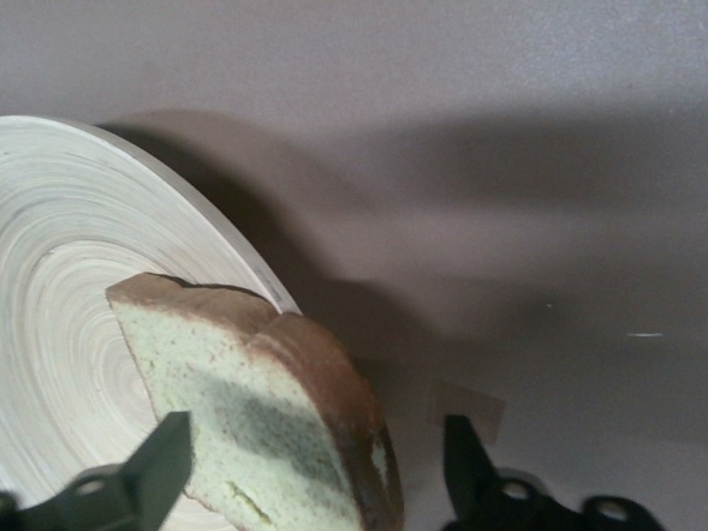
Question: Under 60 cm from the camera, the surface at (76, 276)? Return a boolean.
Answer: true

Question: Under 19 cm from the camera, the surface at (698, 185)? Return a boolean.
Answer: true

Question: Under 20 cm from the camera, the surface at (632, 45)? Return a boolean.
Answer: true

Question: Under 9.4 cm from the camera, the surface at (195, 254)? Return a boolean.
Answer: false

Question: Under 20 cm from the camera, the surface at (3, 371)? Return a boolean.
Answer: false

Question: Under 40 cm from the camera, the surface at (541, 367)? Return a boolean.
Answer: true

